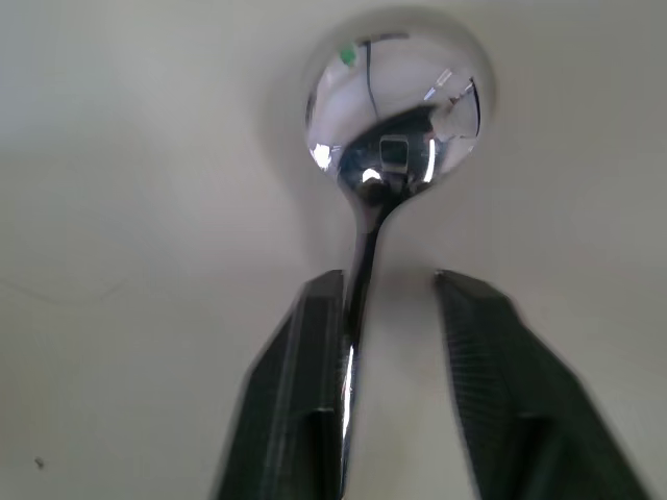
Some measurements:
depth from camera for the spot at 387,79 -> 3 inches.
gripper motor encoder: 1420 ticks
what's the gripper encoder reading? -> 1420 ticks
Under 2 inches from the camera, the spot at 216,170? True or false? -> False.
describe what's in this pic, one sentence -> A shiny metal spoon lies on a pale surface, with two dark gripper fingers reaching in around its handle.
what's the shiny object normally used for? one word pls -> Eating
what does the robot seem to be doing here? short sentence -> It seems to be picking up or placing a spoon.
